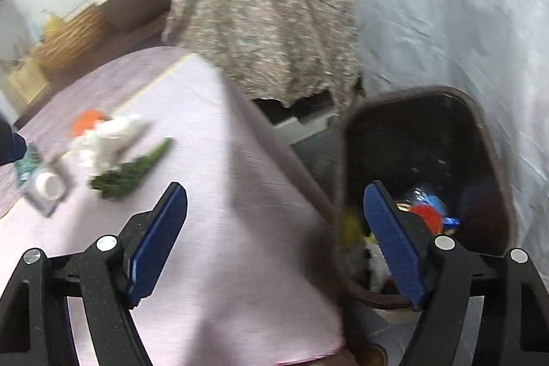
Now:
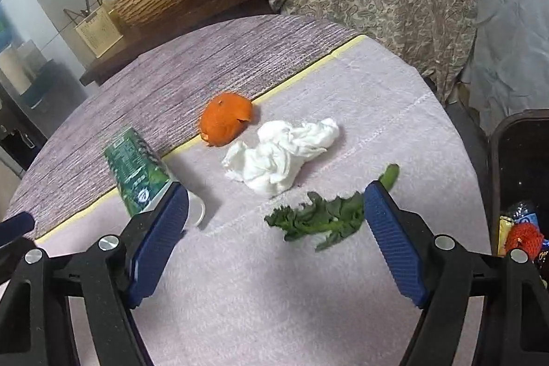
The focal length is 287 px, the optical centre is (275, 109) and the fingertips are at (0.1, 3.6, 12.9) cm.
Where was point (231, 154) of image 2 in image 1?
[73, 144]
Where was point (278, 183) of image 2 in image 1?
[99, 161]
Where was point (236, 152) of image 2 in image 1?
[76, 142]
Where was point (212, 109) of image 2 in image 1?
[77, 122]
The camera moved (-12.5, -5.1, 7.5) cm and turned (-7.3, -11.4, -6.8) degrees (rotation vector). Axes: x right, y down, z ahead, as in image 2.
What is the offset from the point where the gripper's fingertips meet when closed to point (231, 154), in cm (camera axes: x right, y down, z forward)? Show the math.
Same point in image 1: (73, 144)
Lens distortion: too large to triangulate
Estimated depth ≈ 20.4 cm
Right of the camera = (x - centre x) × depth / focal length = (231 - 275) × 20.4 / 287 = -3.1 cm
Down from the camera = (y - centre y) × depth / focal length = (154 - 109) × 20.4 / 287 = 3.2 cm
From the fingertips = (right, down, depth) - fingertips = (-3.1, 3.2, 20.4) - (0.1, 3.6, 12.9) = (-3.2, -0.4, 7.5) cm
Between the fingers? no
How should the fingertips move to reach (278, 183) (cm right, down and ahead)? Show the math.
Same point in image 1: (99, 161)
Lens distortion: too large to triangulate
Estimated depth ≈ 19.4 cm
Right of the camera = (x - centre x) × depth / focal length = (278 - 275) × 19.4 / 287 = 0.2 cm
Down from the camera = (y - centre y) × depth / focal length = (183 - 109) × 19.4 / 287 = 5.0 cm
From the fingertips = (right, down, depth) - fingertips = (0.2, 5.0, 19.4) - (0.1, 3.6, 12.9) = (0.1, 1.4, 6.5) cm
Between the fingers? no
